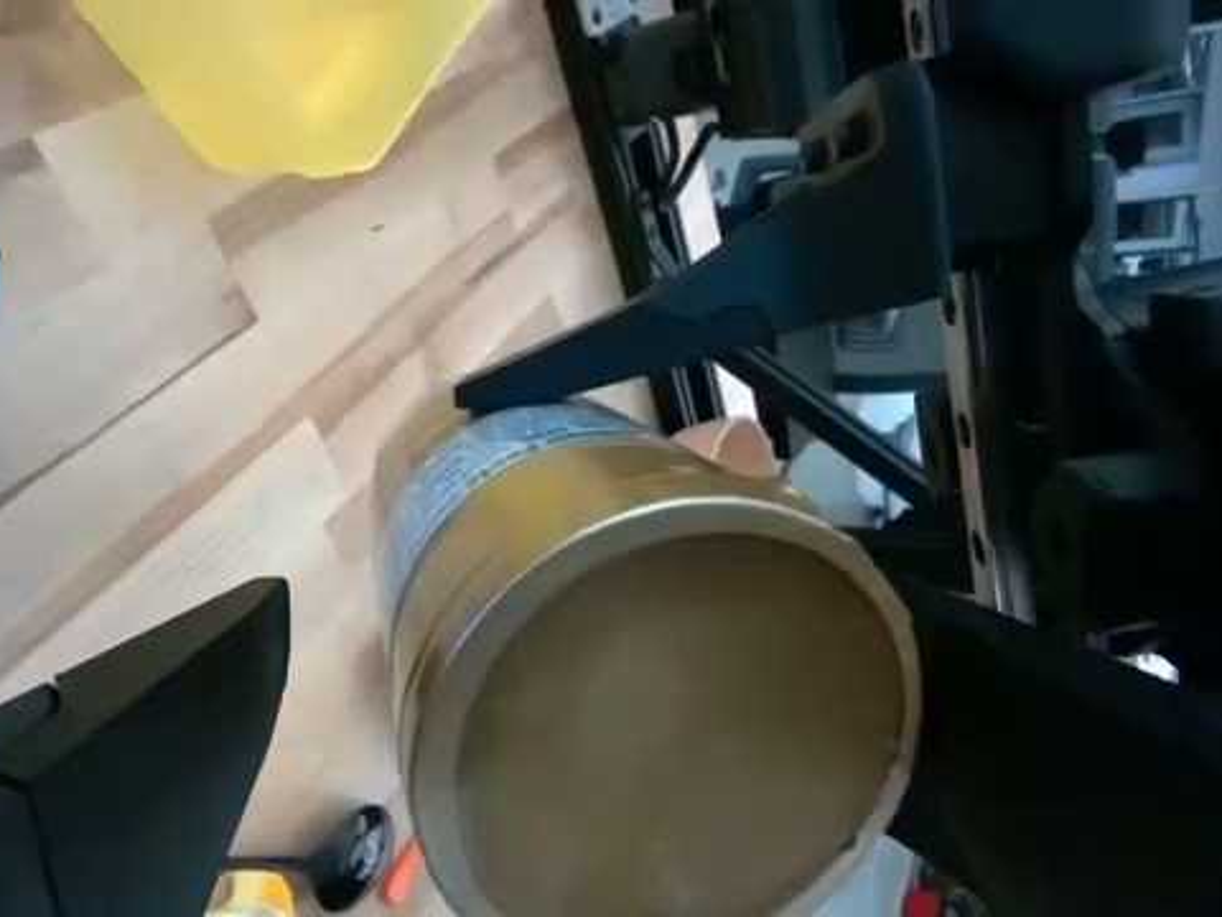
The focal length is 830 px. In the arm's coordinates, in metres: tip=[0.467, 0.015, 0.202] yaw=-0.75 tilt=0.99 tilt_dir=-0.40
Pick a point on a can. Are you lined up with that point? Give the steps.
Can: pixel (655, 666)
Spot straight below the gripper: (589, 610)
Gap right in the picture ≈ -0.010 m (as if seen from straight overhead; perspective puts the point's pixel right of the landing spot)
Gap up in the picture ≈ -0.002 m
Picture right, in the arm's axes = (cos(yaw), sin(yaw)) = (cos(-0.75), sin(-0.75)) = (0.732, -0.682)
Picture up, in the arm's axes = (-sin(yaw), cos(yaw)) = (0.682, 0.732)
Move = gap right × picture right + gap up × picture up = -0.010 × (0.732, -0.682) + (-0.002) × (0.682, 0.732) = (-0.009, 0.005) m
New position = tip + move = (0.467, 0.015) + (-0.009, 0.005) = (0.458, 0.020) m
Length of the move = √((-0.009)² + 0.005²) = 0.010 m
Lined up (within 0.02 m)? 0.010 < 0.02, so yes
